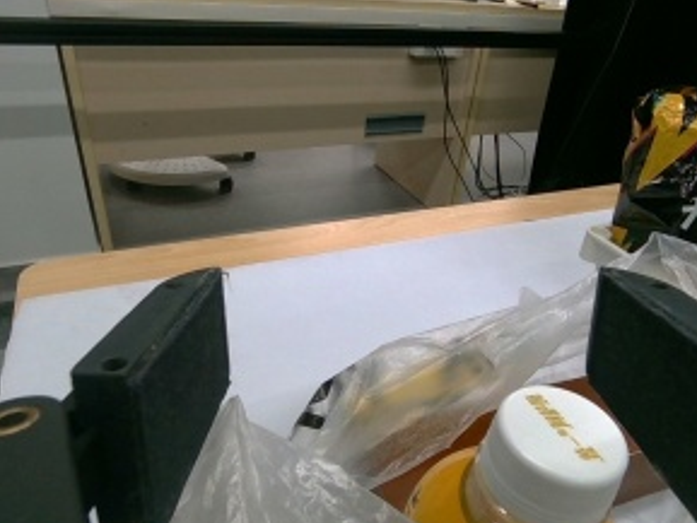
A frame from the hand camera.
Q: Find the depth of the spot at pixel (x=442, y=78).
A: 3.1 m
B: 1.6 m
A: B: 1.6 m
Q: Find the depth of the spot at pixel (x=280, y=181).
A: 1.0 m
B: 4.1 m
C: 2.1 m
A: C: 2.1 m
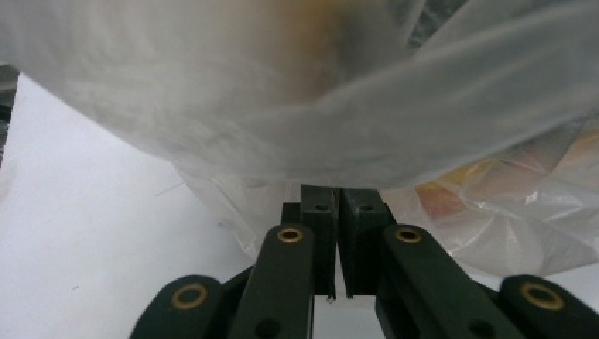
Q: Find the depth of the spot at pixel (x=19, y=125).
A: 0.2 m
B: 0.3 m
A: A: 0.2 m
